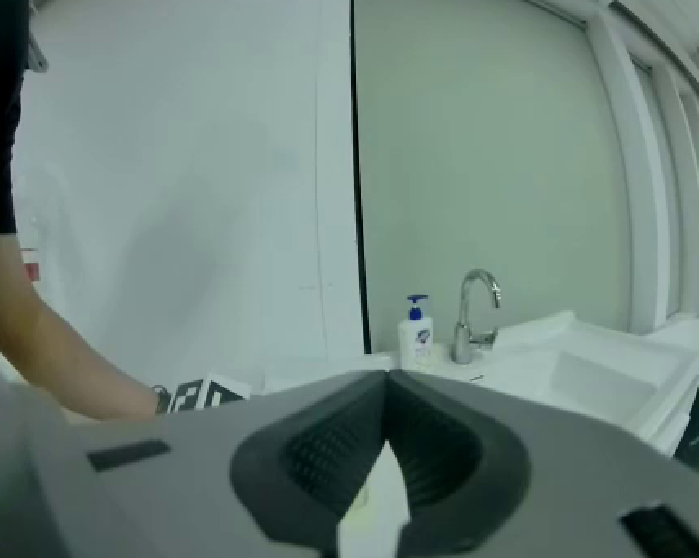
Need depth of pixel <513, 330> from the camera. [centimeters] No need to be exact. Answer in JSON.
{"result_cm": 70}
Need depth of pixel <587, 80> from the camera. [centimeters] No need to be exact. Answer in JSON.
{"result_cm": 76}
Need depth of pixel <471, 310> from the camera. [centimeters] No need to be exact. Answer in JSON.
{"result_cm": 84}
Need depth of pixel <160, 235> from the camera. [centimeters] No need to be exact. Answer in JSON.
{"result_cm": 58}
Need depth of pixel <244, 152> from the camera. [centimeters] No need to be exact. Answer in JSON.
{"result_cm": 57}
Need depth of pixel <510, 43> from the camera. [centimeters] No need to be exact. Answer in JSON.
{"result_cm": 71}
